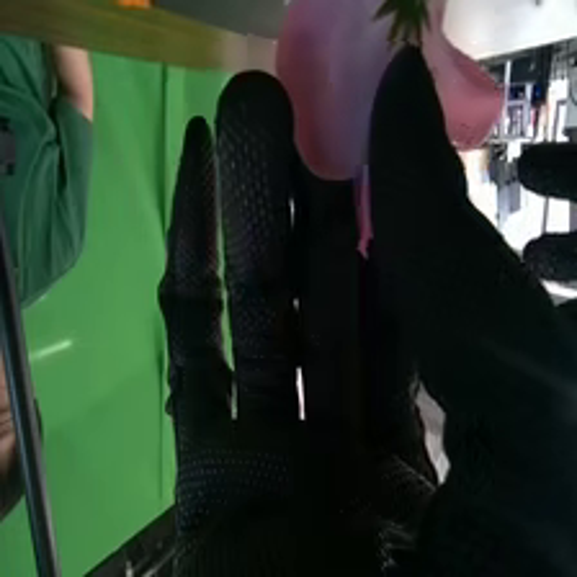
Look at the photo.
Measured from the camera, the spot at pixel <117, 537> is 1139 millimeters away.
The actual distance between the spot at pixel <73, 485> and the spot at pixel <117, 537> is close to 211 millimeters.
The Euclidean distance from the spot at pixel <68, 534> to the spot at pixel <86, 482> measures 107 millimeters.
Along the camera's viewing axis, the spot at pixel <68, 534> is 1031 millimeters out.
